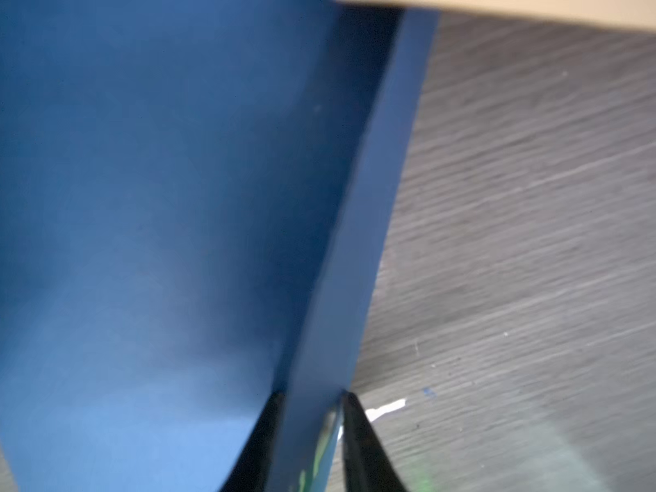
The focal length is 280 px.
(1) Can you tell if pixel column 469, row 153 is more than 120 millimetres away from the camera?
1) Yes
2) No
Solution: 2
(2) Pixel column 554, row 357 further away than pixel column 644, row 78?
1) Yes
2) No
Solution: 1
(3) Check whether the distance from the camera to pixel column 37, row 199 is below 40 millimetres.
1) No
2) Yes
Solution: 1
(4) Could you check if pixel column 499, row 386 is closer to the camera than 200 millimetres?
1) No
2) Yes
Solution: 2
